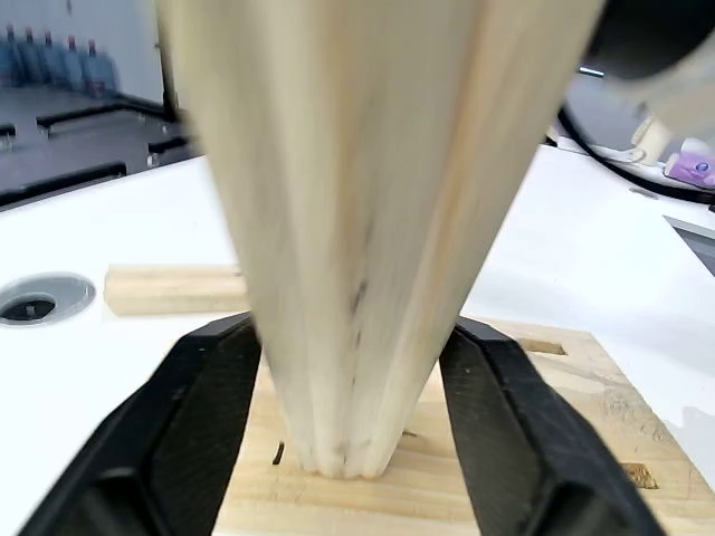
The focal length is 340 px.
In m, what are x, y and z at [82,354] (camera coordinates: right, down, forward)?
(-0.172, 0.039, 0.212)

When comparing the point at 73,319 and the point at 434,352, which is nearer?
the point at 434,352

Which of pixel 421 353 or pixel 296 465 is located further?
pixel 296 465

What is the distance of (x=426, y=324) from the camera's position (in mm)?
70

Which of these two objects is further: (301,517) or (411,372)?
(301,517)

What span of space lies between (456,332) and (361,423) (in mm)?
41

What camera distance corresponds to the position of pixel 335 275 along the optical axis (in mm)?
61

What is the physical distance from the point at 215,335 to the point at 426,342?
4.5cm

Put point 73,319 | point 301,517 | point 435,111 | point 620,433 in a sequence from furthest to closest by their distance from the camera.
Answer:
point 73,319
point 620,433
point 301,517
point 435,111

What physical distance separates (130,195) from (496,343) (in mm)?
449

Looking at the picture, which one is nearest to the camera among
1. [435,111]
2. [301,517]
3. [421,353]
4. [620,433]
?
[435,111]

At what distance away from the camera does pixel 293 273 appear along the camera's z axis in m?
0.063

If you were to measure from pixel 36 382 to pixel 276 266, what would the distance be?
0.219 metres

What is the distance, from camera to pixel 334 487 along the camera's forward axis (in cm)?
13.0

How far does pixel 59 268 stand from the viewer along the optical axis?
0.274 metres

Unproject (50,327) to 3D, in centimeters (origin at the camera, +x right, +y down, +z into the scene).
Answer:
(-20.4, 2.3, 22.5)

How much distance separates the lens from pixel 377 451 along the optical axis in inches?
4.35

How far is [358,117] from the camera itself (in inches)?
2.20

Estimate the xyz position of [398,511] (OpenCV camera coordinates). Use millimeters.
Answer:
(16, 83, 129)

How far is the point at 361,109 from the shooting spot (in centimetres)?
5.6

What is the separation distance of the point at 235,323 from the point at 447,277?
0.154ft

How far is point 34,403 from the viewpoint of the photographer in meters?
0.181

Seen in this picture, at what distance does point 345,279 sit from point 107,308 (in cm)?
25.7
